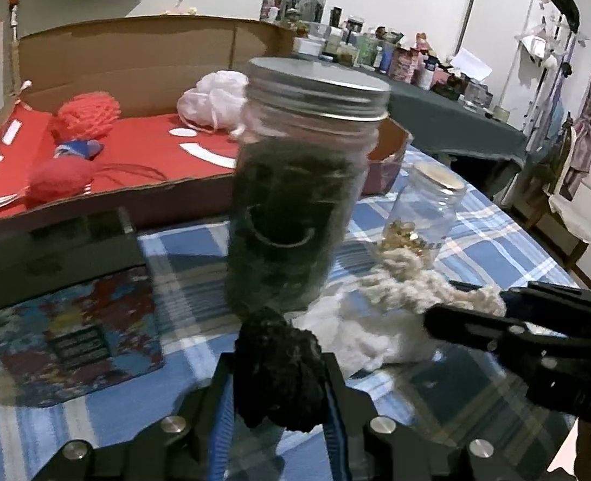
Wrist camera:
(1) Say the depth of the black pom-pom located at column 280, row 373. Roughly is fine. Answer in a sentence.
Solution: In camera coordinates, the black pom-pom located at column 280, row 373 has a depth of 9 centimetres.
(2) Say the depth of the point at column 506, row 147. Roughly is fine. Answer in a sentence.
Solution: In camera coordinates, the point at column 506, row 147 has a depth of 137 centimetres.
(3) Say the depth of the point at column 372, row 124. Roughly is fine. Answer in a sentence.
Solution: In camera coordinates, the point at column 372, row 124 has a depth of 12 centimetres.
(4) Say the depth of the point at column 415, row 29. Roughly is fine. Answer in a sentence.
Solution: In camera coordinates, the point at column 415, row 29 has a depth of 150 centimetres.
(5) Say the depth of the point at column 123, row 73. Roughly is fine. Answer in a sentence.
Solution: In camera coordinates, the point at column 123, row 73 has a depth of 34 centimetres.
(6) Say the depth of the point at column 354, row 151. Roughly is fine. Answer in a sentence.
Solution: In camera coordinates, the point at column 354, row 151 has a depth of 12 centimetres.
